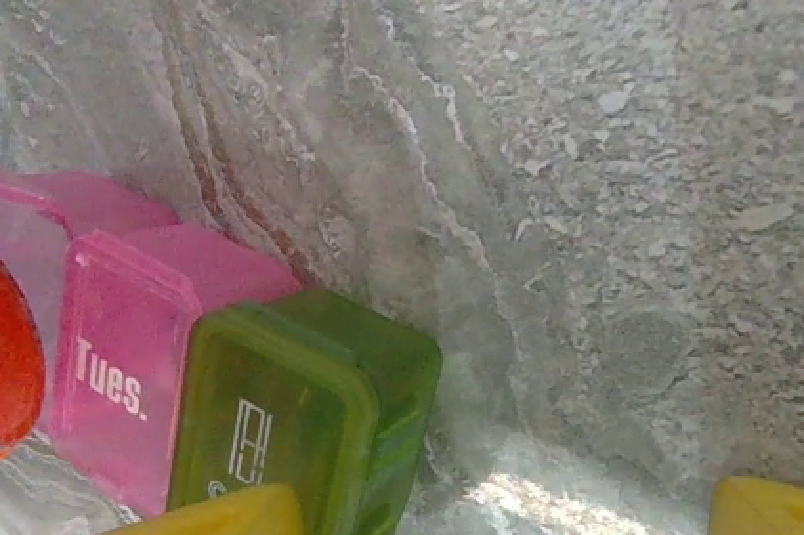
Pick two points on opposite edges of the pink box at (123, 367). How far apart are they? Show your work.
Physical size ~ 4.2 cm
Edge pixels: (67, 459), (208, 230)
Apparent size = sqrt((208 - 67)**2 + (459 - 230)**2) = 269 px
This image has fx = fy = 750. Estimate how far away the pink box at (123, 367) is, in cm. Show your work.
Depth = focal length * physical size / apparent size = 750 * 4.2 / 269 = 11.7 cm
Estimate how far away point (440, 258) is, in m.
0.11
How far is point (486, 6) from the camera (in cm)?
10.0
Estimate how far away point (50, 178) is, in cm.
13.1
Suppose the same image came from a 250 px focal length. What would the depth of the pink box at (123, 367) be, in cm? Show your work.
Depth = focal length * physical size / apparent size = 250 * 4.2 / 269 = 3.9 cm
